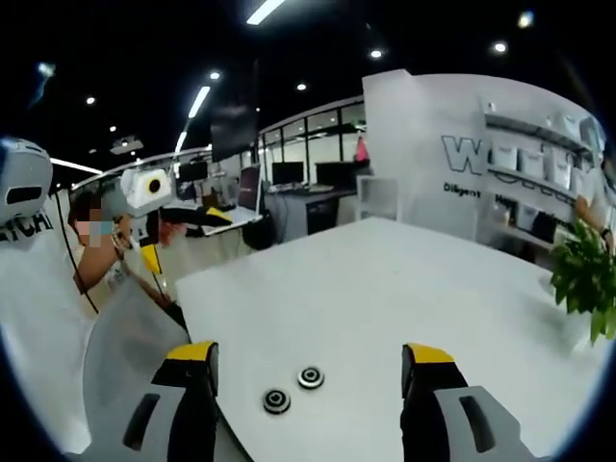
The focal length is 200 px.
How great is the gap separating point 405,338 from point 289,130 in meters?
4.850

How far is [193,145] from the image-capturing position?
4465 millimetres

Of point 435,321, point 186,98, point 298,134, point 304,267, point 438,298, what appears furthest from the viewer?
point 298,134

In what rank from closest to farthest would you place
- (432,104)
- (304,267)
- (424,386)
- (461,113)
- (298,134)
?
(424,386) → (304,267) → (461,113) → (432,104) → (298,134)

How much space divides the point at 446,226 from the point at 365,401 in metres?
1.212

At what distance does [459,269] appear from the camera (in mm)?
593

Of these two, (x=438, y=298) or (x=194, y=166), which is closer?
(x=438, y=298)

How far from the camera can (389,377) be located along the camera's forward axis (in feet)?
0.909

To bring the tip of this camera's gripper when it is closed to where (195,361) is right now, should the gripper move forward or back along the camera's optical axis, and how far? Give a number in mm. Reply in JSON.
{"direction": "back", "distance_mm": 43}

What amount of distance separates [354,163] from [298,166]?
90.4 cm

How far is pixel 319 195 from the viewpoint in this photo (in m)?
2.344

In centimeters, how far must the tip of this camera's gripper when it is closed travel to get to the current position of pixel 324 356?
25.7

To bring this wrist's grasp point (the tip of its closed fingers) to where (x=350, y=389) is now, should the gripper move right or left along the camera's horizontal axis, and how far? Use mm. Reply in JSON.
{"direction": "right", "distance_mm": 61}

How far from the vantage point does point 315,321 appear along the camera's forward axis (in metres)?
0.428

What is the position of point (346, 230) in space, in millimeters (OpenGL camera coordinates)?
(183, 80, -1037)

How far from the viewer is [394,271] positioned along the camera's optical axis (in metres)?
0.619

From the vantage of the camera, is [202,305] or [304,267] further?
[304,267]

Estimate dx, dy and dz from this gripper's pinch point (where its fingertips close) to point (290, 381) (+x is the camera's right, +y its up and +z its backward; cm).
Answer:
(-3.8, -16.5, -16.0)

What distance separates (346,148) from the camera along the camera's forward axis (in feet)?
11.231

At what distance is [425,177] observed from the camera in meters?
2.091

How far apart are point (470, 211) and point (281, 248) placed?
1.109 metres

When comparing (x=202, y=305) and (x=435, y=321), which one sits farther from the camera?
(x=202, y=305)

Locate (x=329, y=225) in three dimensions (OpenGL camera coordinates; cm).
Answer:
(24.5, 25.9, -258.0)

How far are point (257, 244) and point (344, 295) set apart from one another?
2438 mm

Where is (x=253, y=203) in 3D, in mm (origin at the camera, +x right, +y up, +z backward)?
(-256, 191, -878)

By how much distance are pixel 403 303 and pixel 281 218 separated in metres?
2.284

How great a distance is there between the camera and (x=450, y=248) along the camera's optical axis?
2.518 feet
